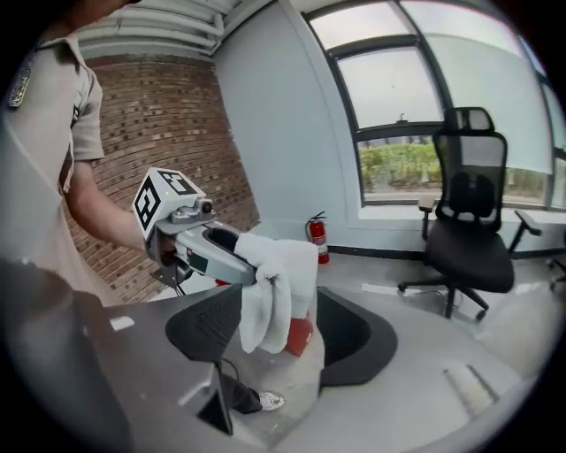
> How far off is the surface at column 313, row 154 from whoever took this picture?
Around 101.4 centimeters
> Camera distance of the surface at column 332, row 233?
Around 121.8 centimeters
> Depth of the surface at column 181, row 123 from the viewer?
Around 86.4 centimeters
